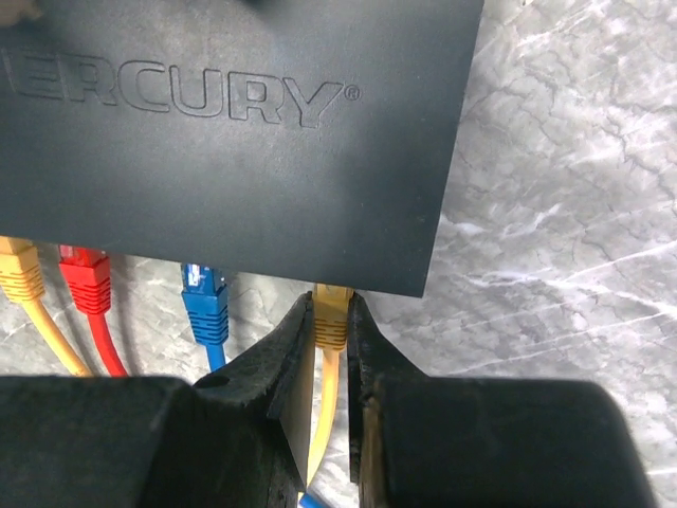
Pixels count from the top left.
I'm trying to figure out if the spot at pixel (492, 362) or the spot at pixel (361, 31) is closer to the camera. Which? The spot at pixel (361, 31) is the nearer one.
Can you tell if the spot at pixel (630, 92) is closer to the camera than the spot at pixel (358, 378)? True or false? false
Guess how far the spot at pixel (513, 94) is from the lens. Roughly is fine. It's roughly 117 mm from the lens.
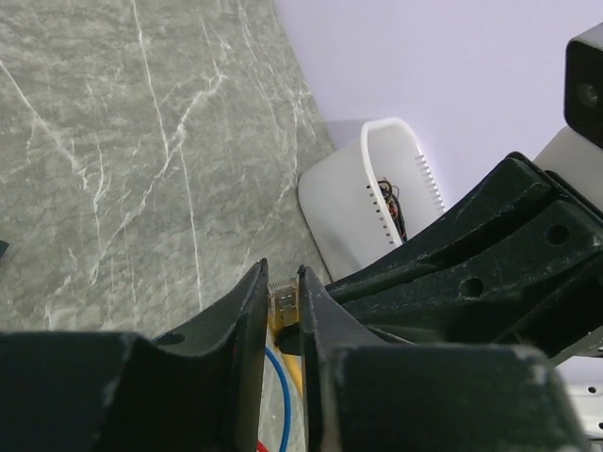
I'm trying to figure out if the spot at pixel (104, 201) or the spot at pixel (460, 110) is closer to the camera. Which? The spot at pixel (104, 201) is the nearer one.
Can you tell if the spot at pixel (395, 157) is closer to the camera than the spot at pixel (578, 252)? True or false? false
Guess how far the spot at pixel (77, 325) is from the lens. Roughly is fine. It's roughly 303 mm from the lens.
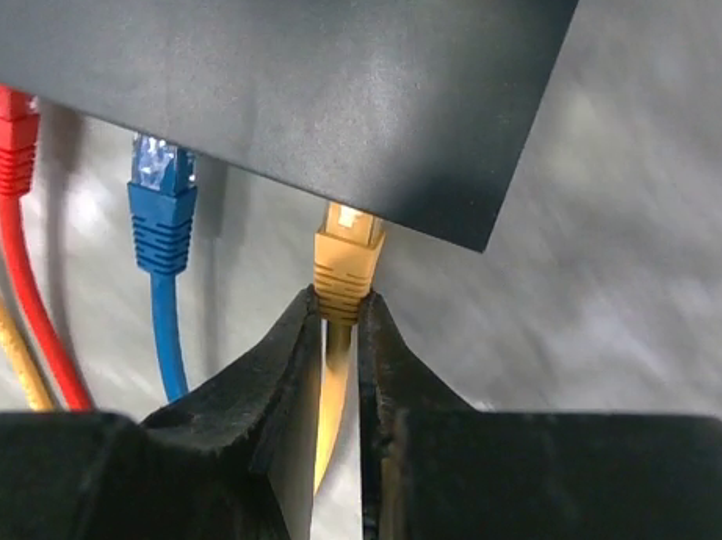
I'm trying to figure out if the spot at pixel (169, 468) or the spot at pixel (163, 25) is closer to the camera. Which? The spot at pixel (169, 468) is the nearer one.
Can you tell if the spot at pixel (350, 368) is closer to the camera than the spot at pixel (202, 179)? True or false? true
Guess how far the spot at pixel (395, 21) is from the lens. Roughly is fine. It's roughly 96 mm from the lens.
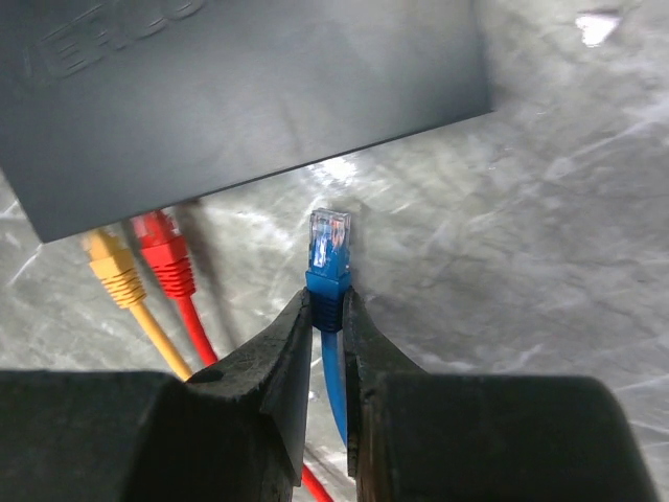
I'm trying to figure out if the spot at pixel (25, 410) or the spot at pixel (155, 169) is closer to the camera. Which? The spot at pixel (25, 410) is the nearer one.
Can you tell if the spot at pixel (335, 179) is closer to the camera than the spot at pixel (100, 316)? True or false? true
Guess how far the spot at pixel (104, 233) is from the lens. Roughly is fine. It's roughly 154 mm from the lens.
